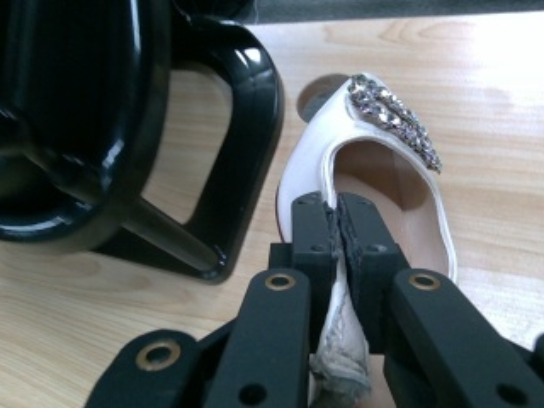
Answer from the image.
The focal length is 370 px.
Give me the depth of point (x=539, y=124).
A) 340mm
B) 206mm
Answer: B
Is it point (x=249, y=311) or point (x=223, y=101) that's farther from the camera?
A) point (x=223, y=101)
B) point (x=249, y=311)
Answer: A
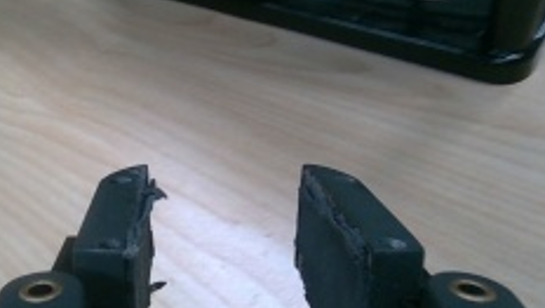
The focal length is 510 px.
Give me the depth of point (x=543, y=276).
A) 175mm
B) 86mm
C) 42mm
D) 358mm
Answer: A
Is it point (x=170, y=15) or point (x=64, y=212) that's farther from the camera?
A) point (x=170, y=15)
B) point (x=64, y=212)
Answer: A
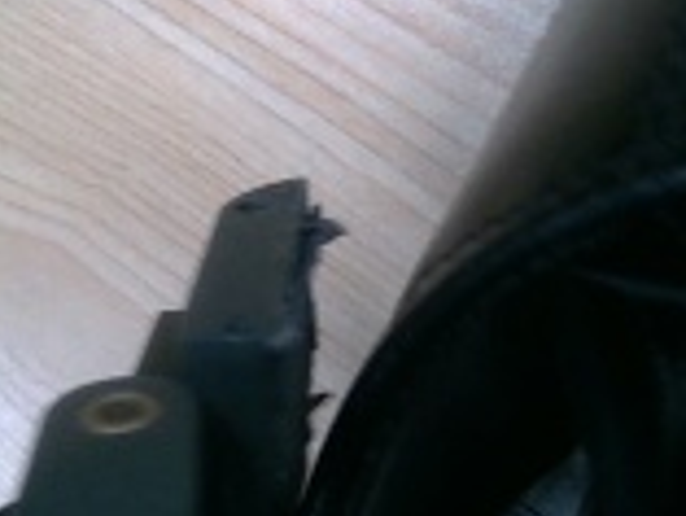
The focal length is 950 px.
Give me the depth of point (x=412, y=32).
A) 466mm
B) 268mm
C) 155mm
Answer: C
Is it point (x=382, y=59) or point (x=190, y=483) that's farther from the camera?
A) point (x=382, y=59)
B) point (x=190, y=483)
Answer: A
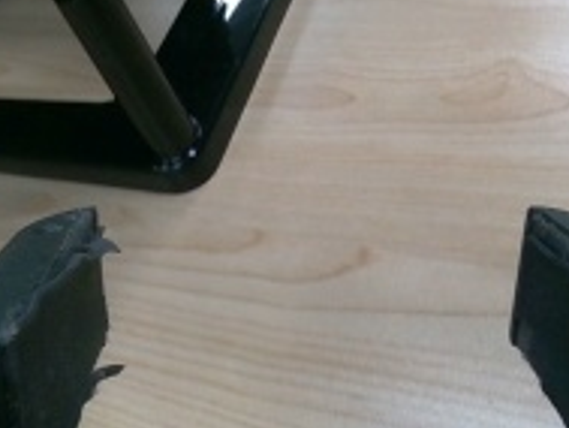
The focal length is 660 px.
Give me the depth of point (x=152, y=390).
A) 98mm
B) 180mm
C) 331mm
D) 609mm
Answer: B
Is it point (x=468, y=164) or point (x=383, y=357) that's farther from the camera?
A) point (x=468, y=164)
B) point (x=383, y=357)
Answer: A
